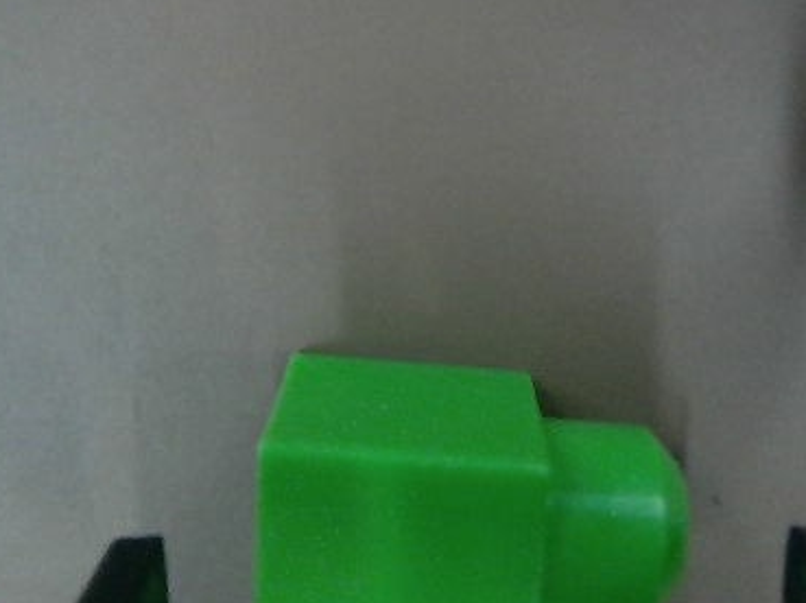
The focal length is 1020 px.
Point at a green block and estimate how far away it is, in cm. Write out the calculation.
Position in the image: (461, 545)
Edges: (260, 533), (684, 544)
Size in the image = √((684 - 260)² + (544 - 533)²) = 424 px
Real size ≈ 5.8 cm
Distance from the camera = focal length × real size / size in the image = 1020 × 5.8 / 424 = 14.0 cm
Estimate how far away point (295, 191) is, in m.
0.155
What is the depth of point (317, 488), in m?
0.130
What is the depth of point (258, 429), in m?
0.164
